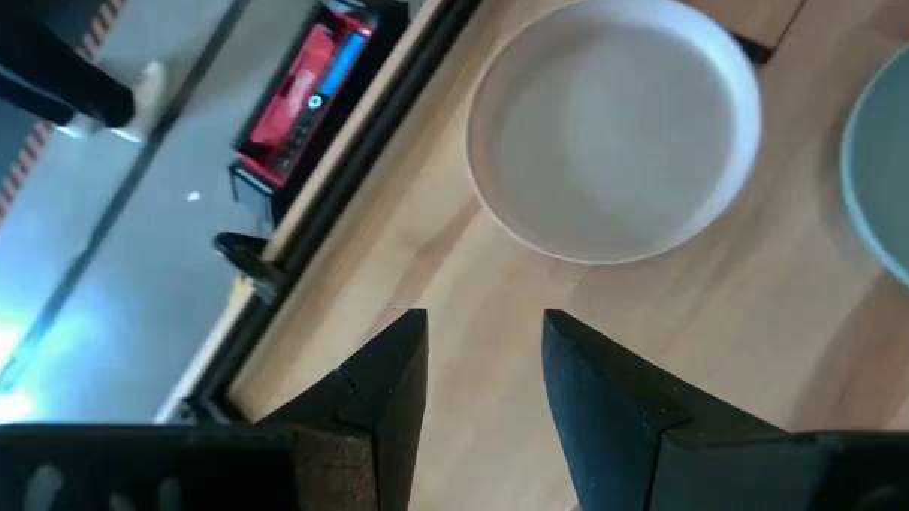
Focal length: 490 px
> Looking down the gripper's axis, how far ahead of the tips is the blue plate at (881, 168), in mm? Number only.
179
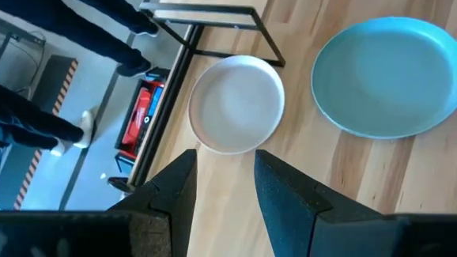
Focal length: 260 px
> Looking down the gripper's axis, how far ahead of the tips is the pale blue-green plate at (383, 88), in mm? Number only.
272
